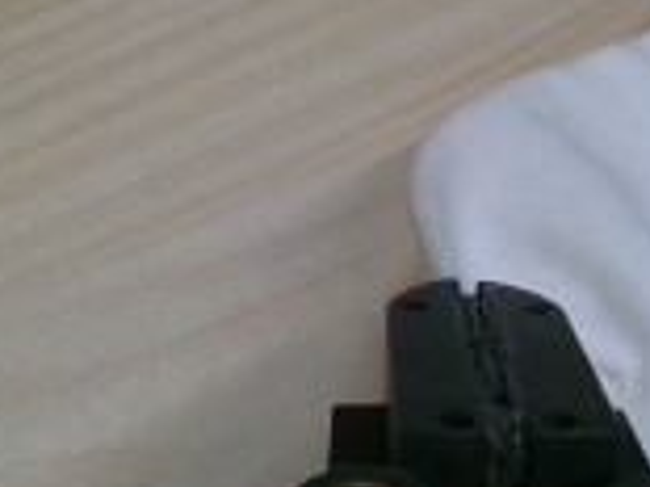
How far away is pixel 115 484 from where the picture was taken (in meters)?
0.127

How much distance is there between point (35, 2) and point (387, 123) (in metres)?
0.067

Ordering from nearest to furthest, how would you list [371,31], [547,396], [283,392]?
[547,396] < [283,392] < [371,31]

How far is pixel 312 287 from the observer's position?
14.7 centimetres

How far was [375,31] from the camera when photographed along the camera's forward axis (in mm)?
179

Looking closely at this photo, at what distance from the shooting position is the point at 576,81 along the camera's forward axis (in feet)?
0.492

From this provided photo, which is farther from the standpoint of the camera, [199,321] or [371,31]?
[371,31]

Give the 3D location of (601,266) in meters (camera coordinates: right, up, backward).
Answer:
(0.037, -0.003, -0.119)

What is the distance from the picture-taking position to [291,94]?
6.61 inches

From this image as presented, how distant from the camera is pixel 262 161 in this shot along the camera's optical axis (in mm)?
159

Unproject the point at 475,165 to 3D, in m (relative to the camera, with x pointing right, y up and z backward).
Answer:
(0.020, 0.010, -0.122)

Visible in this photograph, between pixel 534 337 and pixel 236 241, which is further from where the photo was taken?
pixel 236 241

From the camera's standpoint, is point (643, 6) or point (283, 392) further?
point (643, 6)

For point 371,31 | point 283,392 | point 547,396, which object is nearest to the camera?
point 547,396

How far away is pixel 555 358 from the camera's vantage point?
85 millimetres

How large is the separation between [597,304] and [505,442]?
44 millimetres

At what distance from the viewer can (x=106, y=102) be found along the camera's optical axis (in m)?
0.161

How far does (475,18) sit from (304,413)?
92 millimetres

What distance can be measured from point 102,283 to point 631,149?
0.087 metres

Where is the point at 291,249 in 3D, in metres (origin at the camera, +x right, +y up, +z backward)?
(-0.005, -0.001, -0.151)

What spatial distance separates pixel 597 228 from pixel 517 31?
7.5cm

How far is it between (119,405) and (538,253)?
6.4 cm

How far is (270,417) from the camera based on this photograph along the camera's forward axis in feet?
0.443
